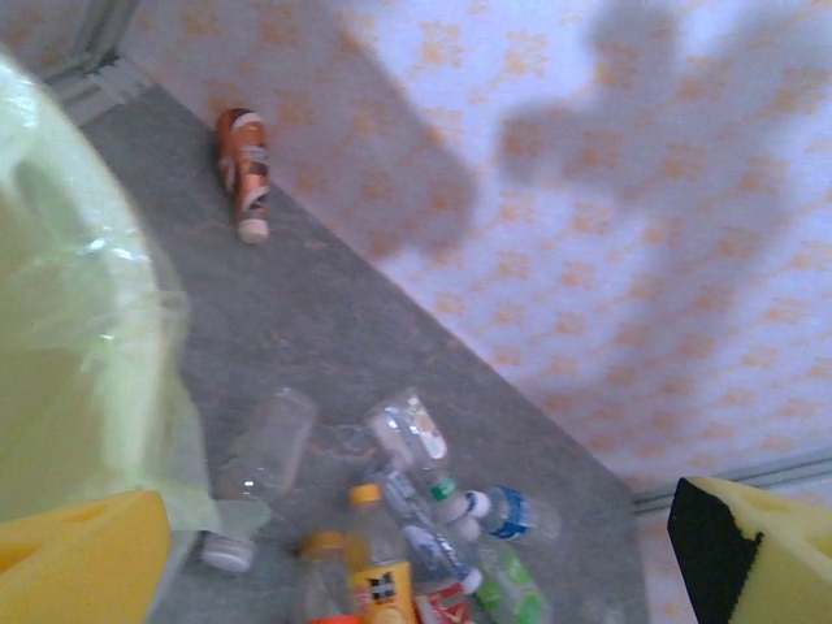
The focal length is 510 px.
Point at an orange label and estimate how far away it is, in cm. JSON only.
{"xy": [382, 588], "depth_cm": 47.5}
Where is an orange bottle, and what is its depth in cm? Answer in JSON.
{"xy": [241, 130], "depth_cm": 61.4}
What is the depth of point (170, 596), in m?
0.403
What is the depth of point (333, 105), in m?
0.630
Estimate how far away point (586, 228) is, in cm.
67.6
